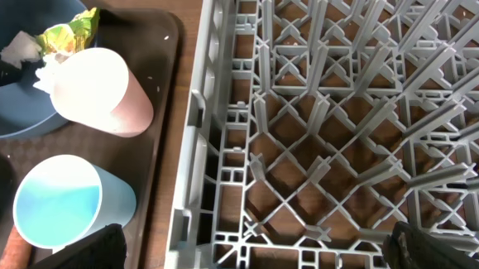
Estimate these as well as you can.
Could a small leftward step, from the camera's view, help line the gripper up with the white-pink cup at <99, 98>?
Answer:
yes
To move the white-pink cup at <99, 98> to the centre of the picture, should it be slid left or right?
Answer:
right
